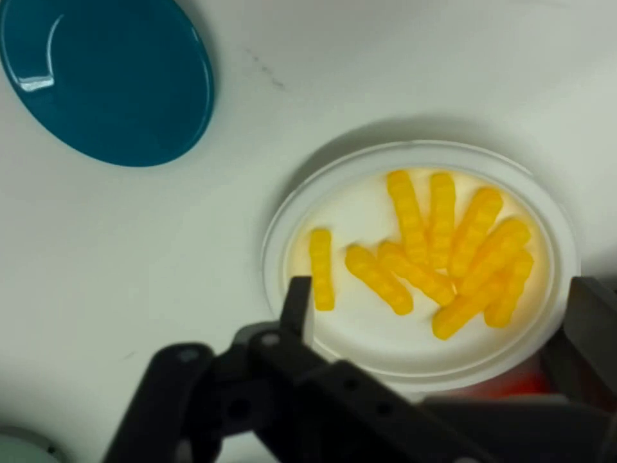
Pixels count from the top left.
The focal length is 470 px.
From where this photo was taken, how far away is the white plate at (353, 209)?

Roughly 257 mm.

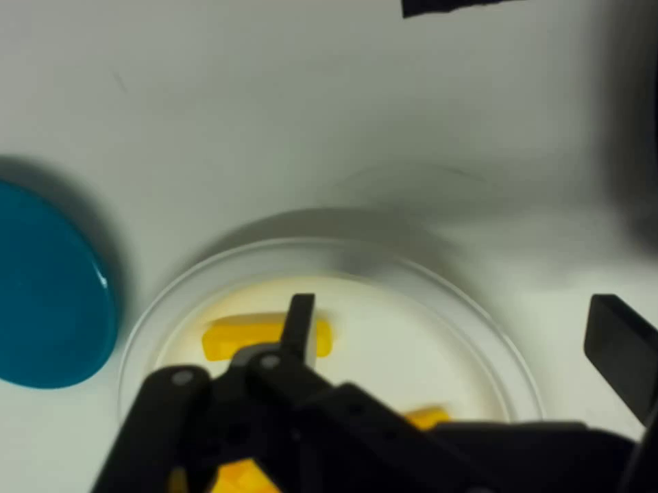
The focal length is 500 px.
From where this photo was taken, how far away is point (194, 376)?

Roughly 110 mm.

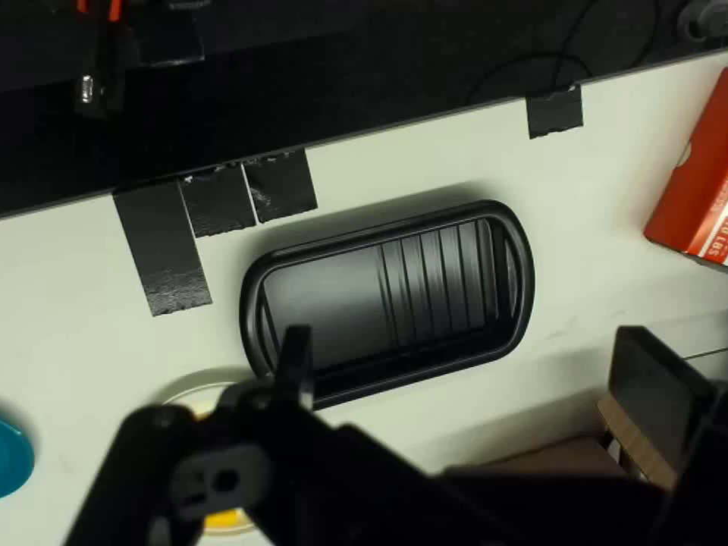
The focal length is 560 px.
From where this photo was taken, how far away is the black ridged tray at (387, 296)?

Roughly 491 mm.

